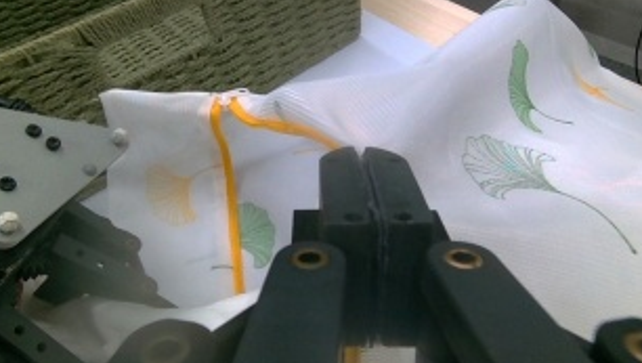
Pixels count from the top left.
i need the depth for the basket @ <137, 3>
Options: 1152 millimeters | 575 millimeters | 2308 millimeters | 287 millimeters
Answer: 287 millimeters
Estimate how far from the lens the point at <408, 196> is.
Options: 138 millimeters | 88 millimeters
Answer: 88 millimeters
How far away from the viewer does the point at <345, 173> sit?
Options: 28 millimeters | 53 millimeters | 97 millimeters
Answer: 97 millimeters
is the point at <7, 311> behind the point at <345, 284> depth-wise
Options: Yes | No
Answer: Yes
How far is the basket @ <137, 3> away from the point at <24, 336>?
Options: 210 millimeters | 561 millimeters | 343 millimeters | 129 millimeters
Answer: 210 millimeters
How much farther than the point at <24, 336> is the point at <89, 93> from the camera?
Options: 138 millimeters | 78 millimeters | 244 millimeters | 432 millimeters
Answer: 138 millimeters
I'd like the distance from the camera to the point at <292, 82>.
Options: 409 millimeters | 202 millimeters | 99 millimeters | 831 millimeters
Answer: 409 millimeters
